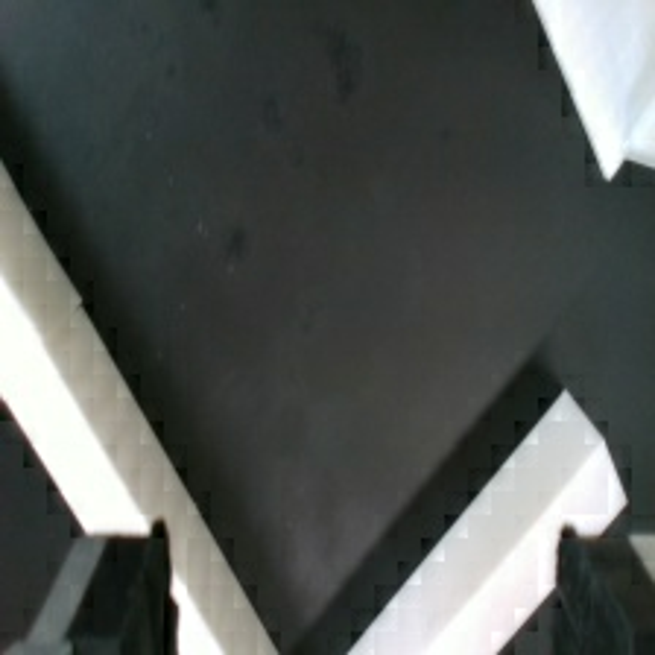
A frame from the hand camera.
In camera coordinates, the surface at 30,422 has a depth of 6.6 in.
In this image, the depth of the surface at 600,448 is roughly 7.2 in.
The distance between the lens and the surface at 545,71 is 7.4 in.
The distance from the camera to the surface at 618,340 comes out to 8.2 in.
